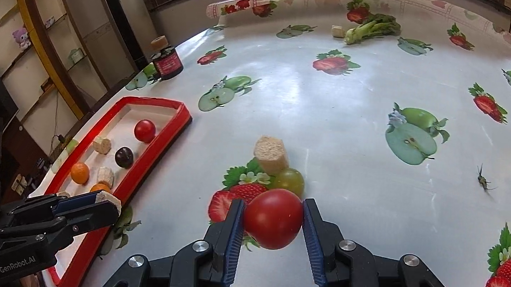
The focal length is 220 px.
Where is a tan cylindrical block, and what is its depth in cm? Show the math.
Position in the image: (270, 154)
Endpoints: (258, 161), (284, 147)
Size in the image = sqrt((284 - 258)**2 + (161 - 147)**2) = 30 px
Actual size ~ 2.5 cm
Distance = focal length * actual size / size in the image = 220 * 2.5 / 30 = 18.3 cm
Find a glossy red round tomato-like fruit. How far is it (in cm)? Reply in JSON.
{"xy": [274, 218], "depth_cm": 10.4}
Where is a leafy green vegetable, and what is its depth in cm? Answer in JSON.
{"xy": [373, 28], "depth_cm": 35.5}
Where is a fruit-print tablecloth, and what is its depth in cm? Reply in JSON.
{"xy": [337, 117], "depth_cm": 23.7}
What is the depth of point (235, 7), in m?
0.48
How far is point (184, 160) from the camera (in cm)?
23.9
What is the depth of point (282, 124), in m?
0.25
